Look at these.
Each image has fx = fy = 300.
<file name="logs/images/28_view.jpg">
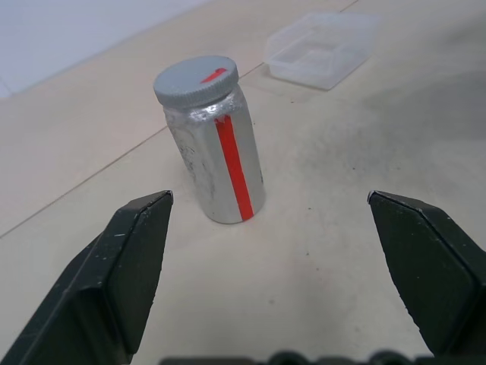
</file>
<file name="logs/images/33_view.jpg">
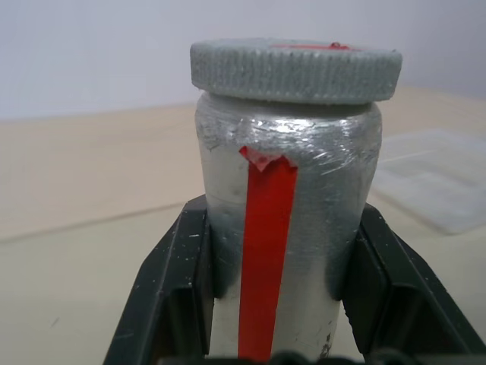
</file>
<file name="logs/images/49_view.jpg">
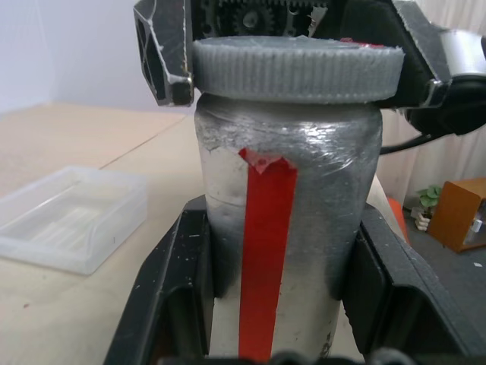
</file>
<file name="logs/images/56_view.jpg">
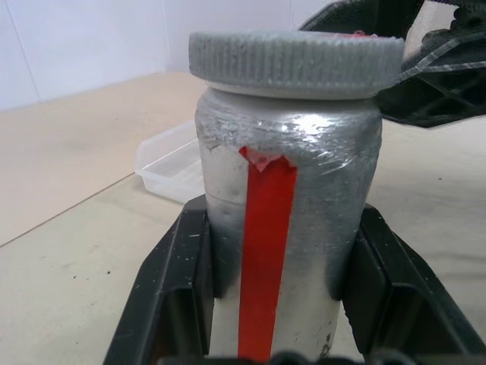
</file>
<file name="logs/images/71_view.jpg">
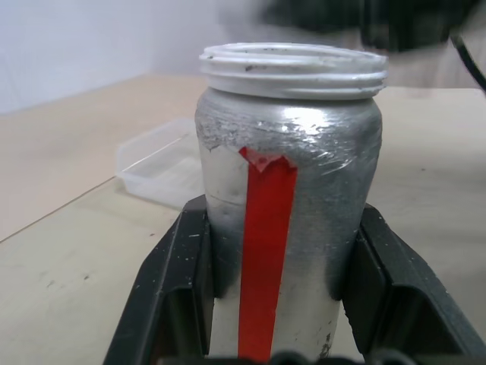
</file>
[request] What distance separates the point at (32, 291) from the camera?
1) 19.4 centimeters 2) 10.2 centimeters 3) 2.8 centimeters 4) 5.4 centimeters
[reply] 1
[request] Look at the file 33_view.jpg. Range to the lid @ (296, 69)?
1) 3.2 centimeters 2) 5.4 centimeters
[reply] 2
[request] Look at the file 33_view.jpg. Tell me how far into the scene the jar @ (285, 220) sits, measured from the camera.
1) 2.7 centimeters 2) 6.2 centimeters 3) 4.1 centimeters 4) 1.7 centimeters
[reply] 2
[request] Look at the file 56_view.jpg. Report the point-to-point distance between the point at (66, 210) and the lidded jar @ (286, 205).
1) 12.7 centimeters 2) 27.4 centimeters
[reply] 2
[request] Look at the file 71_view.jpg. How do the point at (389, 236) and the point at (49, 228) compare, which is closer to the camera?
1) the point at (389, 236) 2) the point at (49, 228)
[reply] 1
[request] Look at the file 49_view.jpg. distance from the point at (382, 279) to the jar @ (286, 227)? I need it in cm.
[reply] 2.2 centimeters
